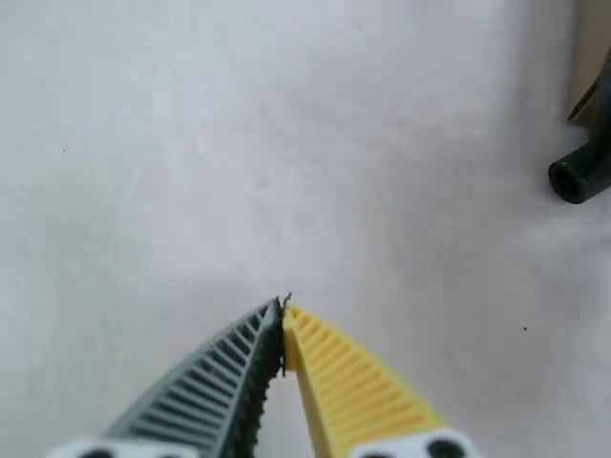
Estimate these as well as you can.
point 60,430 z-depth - 177 millimeters.
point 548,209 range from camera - 182 millimeters.
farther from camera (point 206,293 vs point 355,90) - Point 355,90.
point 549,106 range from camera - 199 millimeters.
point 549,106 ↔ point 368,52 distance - 92 millimeters.
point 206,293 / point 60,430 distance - 80 millimeters.
